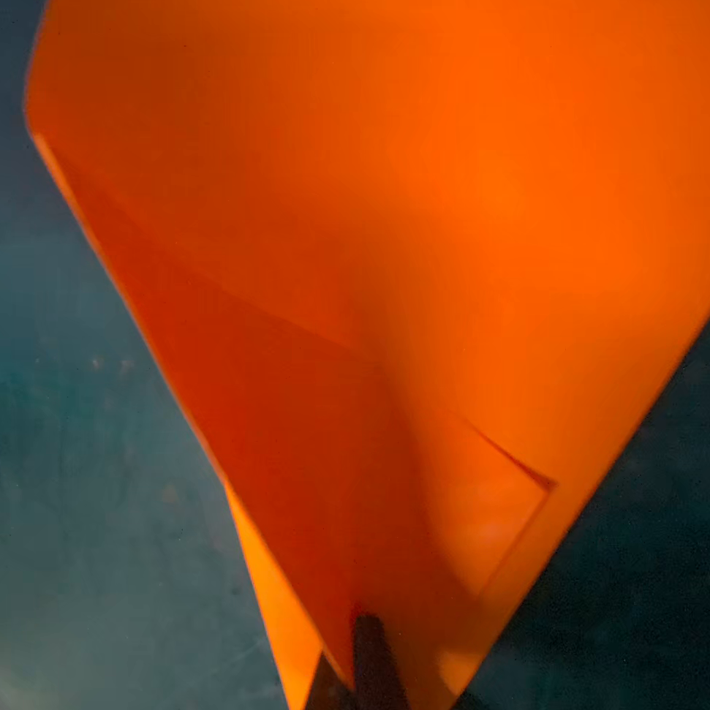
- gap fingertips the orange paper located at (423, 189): 79 mm
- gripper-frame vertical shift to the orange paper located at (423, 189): up by 78 mm
